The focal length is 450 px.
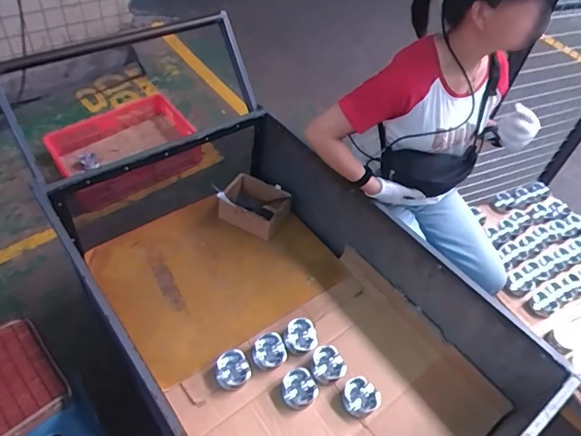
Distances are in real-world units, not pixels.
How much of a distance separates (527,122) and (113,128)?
5.794 ft

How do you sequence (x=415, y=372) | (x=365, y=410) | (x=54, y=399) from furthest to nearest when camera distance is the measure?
(x=415, y=372) > (x=365, y=410) > (x=54, y=399)

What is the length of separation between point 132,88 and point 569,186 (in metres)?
2.277

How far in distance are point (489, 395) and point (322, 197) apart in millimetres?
676

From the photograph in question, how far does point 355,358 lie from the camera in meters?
1.225

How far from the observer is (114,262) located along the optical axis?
4.224 feet

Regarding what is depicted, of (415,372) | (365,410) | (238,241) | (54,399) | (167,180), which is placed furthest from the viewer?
(167,180)

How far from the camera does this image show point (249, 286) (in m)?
1.305

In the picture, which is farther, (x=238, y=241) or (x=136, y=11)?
(x=136, y=11)

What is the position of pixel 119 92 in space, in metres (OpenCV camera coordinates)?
(-0.853, -0.622, 2.221)

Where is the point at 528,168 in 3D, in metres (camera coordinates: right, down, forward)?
(1.009, -0.210, 1.941)

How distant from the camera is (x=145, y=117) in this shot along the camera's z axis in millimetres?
2136

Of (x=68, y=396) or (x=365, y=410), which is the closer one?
(x=68, y=396)

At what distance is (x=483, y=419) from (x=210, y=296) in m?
0.760

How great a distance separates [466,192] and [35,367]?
1639 millimetres

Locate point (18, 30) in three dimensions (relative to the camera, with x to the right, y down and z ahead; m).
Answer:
(-1.197, -0.827, 1.948)

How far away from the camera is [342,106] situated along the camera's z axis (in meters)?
1.116

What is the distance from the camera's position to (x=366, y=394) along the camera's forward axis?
3.694 ft

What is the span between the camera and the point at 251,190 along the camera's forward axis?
150.9 centimetres

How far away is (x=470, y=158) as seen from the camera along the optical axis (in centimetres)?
118.8

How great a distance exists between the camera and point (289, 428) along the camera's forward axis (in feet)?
3.565

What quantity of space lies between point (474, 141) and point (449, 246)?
34.9 cm
